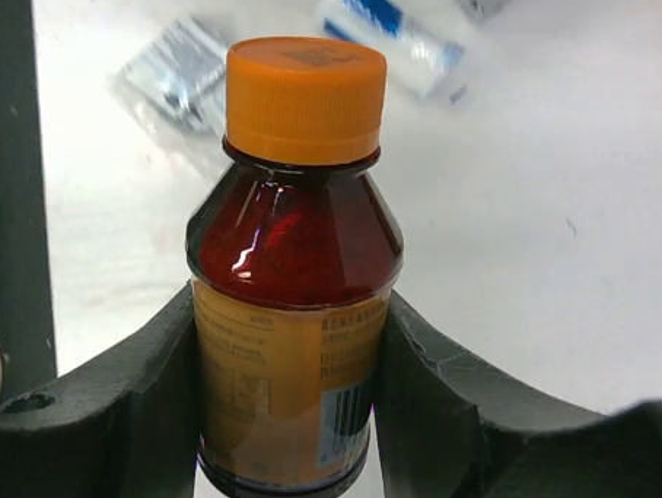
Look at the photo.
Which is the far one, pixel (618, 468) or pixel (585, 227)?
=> Pixel (585, 227)
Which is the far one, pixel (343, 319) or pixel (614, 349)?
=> Pixel (614, 349)
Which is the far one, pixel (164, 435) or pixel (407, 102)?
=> Pixel (407, 102)
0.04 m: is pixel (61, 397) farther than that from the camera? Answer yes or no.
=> Yes
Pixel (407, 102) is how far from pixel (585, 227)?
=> 0.132 m
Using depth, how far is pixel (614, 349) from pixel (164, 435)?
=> 0.334 m
